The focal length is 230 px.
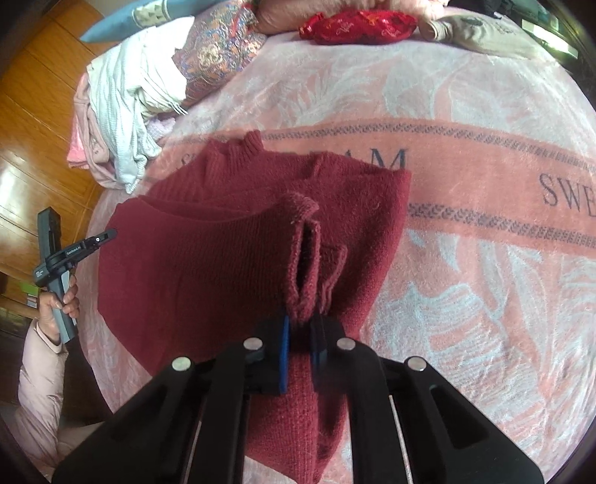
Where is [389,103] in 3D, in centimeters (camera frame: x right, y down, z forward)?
(12.3, -18.7, 25.4)

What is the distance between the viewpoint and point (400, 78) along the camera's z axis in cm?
26.3

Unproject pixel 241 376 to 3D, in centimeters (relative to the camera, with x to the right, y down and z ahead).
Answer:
(-1.8, 4.2, 6.2)

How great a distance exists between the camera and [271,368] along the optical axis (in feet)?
0.232

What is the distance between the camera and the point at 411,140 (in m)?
0.222

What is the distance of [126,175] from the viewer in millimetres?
462

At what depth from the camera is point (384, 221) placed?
182mm

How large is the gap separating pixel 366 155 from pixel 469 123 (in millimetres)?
149

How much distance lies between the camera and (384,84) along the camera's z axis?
0.271 meters

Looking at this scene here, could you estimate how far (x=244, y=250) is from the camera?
0.589 feet

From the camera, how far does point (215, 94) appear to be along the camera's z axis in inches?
19.06

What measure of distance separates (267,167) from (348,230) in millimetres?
137

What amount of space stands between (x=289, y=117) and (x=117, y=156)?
0.439 meters

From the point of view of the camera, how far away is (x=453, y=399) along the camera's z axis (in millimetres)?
46

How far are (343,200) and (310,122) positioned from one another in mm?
164

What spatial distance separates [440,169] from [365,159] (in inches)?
3.30

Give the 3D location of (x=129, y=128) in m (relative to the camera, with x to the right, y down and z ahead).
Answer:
(-0.400, -0.271, 0.388)

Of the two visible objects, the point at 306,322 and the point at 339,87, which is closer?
the point at 306,322

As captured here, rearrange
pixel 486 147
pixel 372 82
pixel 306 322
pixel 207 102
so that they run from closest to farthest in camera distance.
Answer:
pixel 306 322
pixel 486 147
pixel 372 82
pixel 207 102

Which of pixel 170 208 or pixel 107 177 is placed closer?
pixel 170 208

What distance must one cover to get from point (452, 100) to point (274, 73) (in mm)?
374

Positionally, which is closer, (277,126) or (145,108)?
(277,126)

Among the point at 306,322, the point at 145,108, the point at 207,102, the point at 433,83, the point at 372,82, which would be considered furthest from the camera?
the point at 207,102
